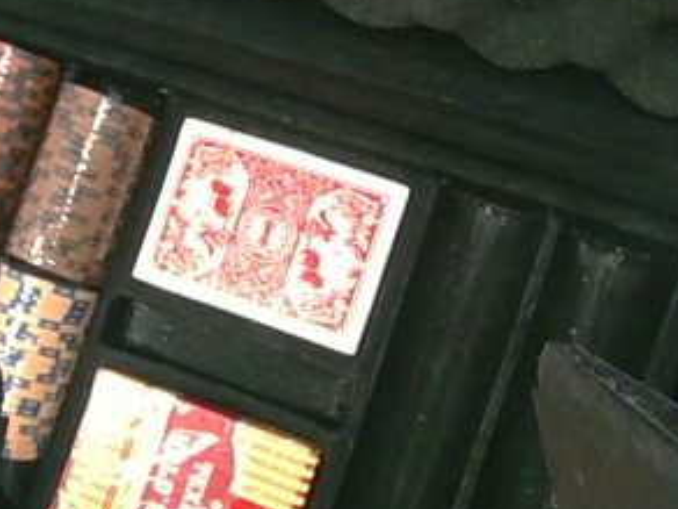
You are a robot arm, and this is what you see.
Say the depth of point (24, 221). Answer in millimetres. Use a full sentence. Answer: The distance between the lens and point (24, 221) is 333mm.
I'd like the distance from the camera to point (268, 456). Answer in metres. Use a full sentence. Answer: The distance between the lens and point (268, 456) is 0.332m.
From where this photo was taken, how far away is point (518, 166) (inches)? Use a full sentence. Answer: In camera coordinates, point (518, 166) has a depth of 12.2in.
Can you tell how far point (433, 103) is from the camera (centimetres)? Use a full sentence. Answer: In this image, the depth of point (433, 103) is roughly 29.9cm.
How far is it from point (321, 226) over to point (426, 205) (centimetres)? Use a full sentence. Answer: A string stretched from point (321, 226) to point (426, 205) would measure 3.9cm.
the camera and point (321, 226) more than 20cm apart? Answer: Yep
